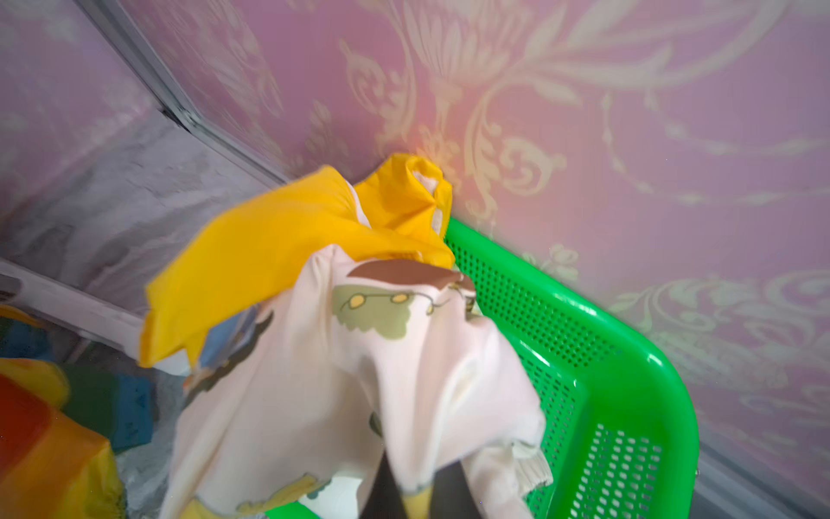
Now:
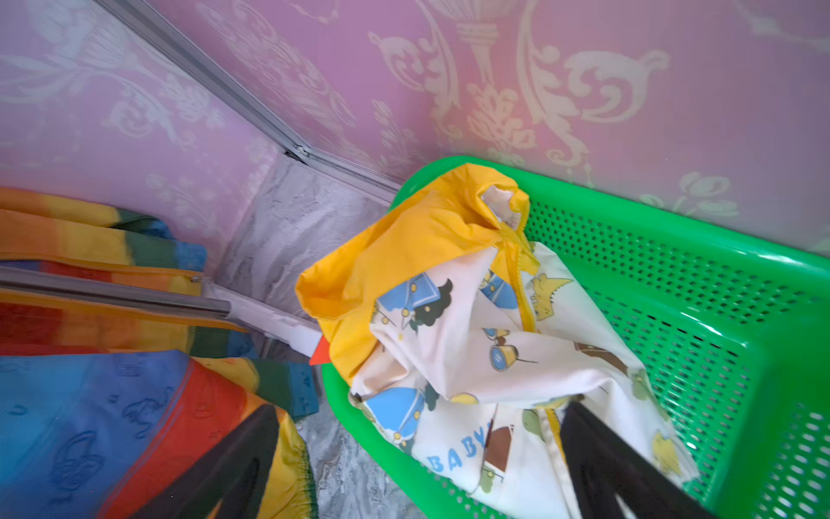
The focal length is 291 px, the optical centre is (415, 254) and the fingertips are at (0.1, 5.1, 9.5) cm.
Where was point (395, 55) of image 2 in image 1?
[360, 72]
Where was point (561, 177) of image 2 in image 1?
[471, 225]
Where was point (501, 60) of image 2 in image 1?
[456, 118]
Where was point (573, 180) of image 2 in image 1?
[479, 230]
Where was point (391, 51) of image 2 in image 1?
[358, 67]
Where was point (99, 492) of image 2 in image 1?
out of view
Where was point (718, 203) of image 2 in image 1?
[568, 269]
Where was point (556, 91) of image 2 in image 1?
[489, 158]
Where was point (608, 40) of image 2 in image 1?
[537, 136]
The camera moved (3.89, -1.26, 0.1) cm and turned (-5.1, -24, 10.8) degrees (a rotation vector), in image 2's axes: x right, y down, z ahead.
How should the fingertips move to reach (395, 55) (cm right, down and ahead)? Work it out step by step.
Match in image 1: (360, 72)
Lens distortion: small
With the camera's turn undone = (360, 72) rotated by (5.1, 24, -10.8) degrees = (446, 40)
Shift in x = 446 − 395 = 51 px
Pixels from centre = 446 − 415 = 31 px
Depth = (focal length × move right − pixels from centre × move ahead) / shift = (291 × 3.89 − 31 × 0.1) / 51 = (1131.99 − 3.1) / 51 = 1128.89 / 51 = 22.1 cm
Right of the camera ≈ -1.5 cm
Down from the camera ≈ -14.1 cm
Offset = (right, down, depth) − fingertips = (-1.5, -14.1, 22.1) − (0.1, 5.1, 9.5) = (-1.6, -19.2, 12.6) cm
Would the fingertips close on that exact spot? no
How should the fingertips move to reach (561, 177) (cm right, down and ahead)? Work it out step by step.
Match in image 1: (471, 225)
Lens distortion: small
With the camera's turn undone = (471, 225) rotated by (5.1, 24, -10.8) degrees = (608, 165)
Shift in x = 608 − 561 = 47 px
Pixels from centre = 608 − 415 = 193 px
Depth = (focal length × move right − pixels from centre × move ahead) / shift = (291 × 3.89 − 193 × 0.1) / 47 = (1131.99 − 19.3) / 47 = 1112.69 / 47 = 23.7 cm
Right of the camera ≈ 12.0 cm
Down from the camera ≈ -5.9 cm
Offset = (right, down, depth) − fingertips = (12.0, -5.9, 23.7) − (0.1, 5.1, 9.5) = (11.9, -11.0, 14.2) cm
Would the fingertips close on that exact spot? no
